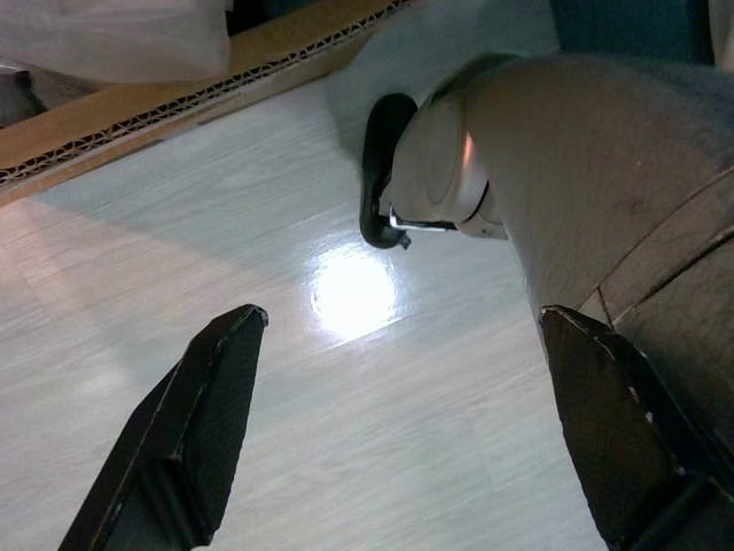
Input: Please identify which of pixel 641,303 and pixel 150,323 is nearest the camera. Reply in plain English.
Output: Pixel 641,303 is the nearer one.
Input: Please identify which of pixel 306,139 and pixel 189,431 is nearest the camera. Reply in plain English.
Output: Pixel 189,431 is the nearer one.
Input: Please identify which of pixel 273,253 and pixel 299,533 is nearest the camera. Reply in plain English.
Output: Pixel 273,253 is the nearer one.
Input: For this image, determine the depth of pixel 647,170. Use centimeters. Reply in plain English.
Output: Its depth is about 11.3cm.
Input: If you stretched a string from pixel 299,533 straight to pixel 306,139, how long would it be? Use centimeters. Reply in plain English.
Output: Approximately 53.8cm.
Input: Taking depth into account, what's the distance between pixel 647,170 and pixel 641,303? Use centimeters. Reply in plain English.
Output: I get 3.6cm.
